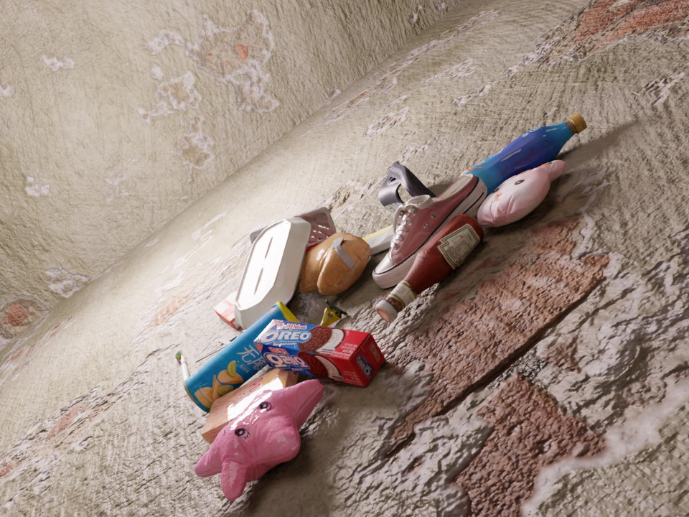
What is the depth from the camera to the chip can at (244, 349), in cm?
109.8
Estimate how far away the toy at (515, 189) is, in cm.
102.5
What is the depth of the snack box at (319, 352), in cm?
95.3
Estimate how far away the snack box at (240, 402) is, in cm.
101.4
